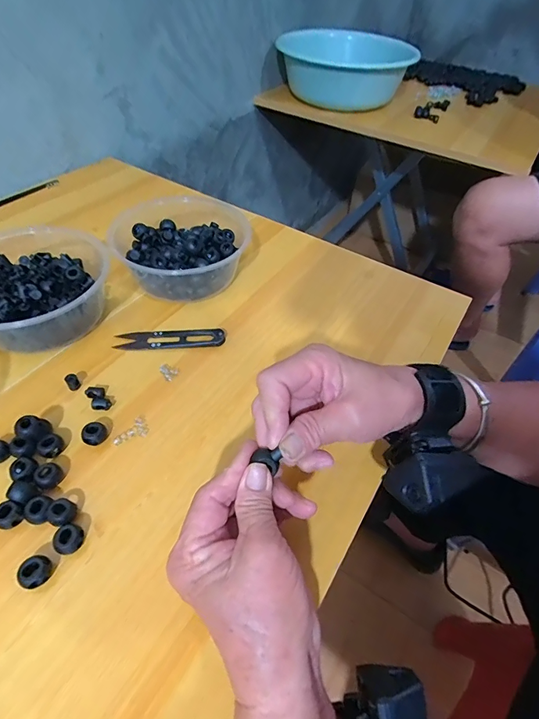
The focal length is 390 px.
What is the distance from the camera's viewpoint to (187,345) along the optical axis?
36.2 centimetres

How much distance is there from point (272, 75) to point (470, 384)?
0.832m

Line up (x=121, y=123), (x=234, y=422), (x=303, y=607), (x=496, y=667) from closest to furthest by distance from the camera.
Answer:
(x=303, y=607), (x=234, y=422), (x=496, y=667), (x=121, y=123)

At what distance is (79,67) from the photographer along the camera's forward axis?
52.2 cm

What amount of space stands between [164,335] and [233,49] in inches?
25.41

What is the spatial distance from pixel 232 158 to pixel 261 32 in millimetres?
223

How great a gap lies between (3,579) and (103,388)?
0.477ft

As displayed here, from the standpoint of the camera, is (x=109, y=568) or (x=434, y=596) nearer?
(x=109, y=568)

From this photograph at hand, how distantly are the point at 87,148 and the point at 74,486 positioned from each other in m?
0.517

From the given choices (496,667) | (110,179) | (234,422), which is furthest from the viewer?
(110,179)

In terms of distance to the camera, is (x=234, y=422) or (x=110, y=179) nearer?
(x=234, y=422)

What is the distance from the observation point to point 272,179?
1.005 m

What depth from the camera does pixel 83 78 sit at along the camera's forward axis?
53.1 centimetres

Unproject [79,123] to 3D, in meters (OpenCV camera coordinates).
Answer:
(-0.268, -0.333, 0.549)

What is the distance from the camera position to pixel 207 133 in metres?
0.751

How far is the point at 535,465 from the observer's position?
0.940 feet

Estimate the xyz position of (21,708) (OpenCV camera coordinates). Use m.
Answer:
(-0.126, 0.178, 0.198)

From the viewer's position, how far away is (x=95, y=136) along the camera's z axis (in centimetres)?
57.7

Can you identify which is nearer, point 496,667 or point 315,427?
point 315,427

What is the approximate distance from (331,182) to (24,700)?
127.6cm

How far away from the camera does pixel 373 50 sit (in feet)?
2.553

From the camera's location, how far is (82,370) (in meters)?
0.341

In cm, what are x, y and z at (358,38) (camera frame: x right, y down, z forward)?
(17.5, -63.6, 77.1)
